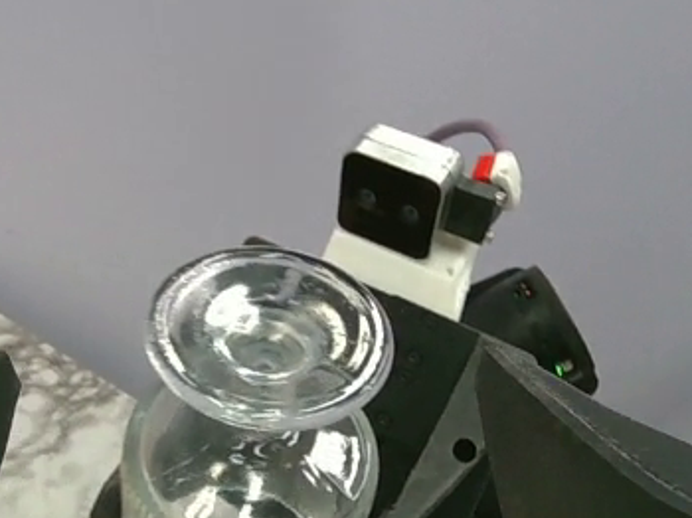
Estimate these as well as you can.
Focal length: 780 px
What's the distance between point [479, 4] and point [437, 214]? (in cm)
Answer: 41.6 centimetres
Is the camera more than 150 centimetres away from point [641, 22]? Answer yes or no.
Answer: no
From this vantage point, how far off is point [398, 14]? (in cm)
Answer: 66.7 centimetres
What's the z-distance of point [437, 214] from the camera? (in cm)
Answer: 29.1 centimetres
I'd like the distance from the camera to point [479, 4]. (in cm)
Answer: 65.1 centimetres
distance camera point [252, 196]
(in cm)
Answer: 76.5 centimetres
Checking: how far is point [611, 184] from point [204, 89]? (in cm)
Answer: 37.9 centimetres
